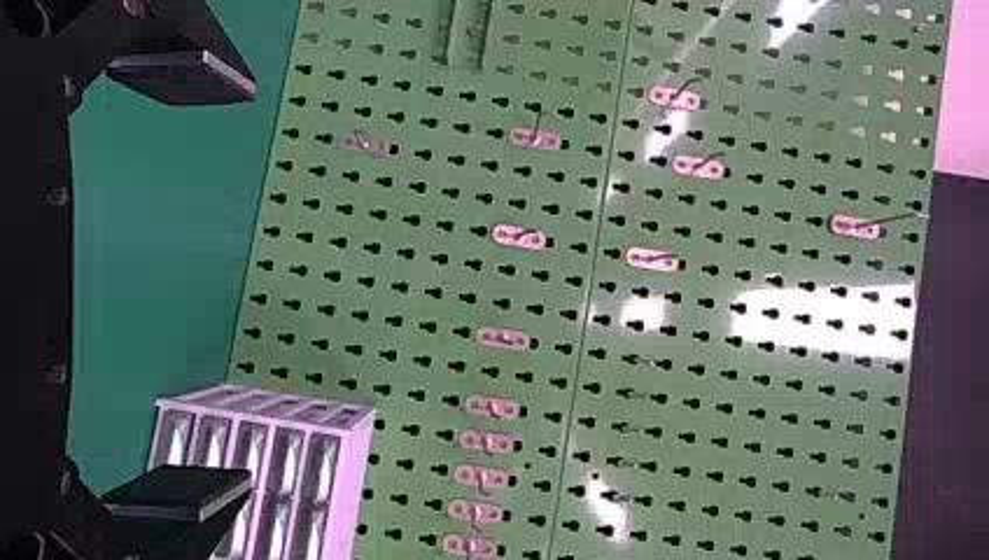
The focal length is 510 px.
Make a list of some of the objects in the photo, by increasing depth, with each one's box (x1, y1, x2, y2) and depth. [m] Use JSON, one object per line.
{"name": "pink drawer organizer", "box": [149, 385, 376, 560], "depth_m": 0.567}
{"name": "pink pegboard hook", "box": [448, 499, 506, 532], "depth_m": 0.718}
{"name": "pink pegboard hook", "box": [455, 464, 513, 495], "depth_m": 0.721}
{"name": "pink pegboard hook", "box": [460, 429, 515, 457], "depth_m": 0.725}
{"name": "pink pegboard hook", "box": [464, 394, 522, 420], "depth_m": 0.728}
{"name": "pink pegboard hook", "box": [476, 327, 532, 352], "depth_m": 0.737}
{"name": "pink pegboard hook", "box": [492, 224, 548, 252], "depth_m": 0.742}
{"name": "green metal pegboard", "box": [231, 0, 947, 560], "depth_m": 0.744}
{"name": "pink pegboard hook", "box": [625, 247, 681, 273], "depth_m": 0.749}
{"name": "pink pegboard hook", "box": [343, 131, 392, 159], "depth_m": 0.749}
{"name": "pink pegboard hook", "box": [508, 128, 562, 152], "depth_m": 0.754}
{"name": "pink pegboard hook", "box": [672, 152, 730, 180], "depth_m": 0.756}
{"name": "pink pegboard hook", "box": [828, 212, 928, 240], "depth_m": 0.757}
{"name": "pink pegboard hook", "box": [651, 77, 707, 112], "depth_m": 0.764}

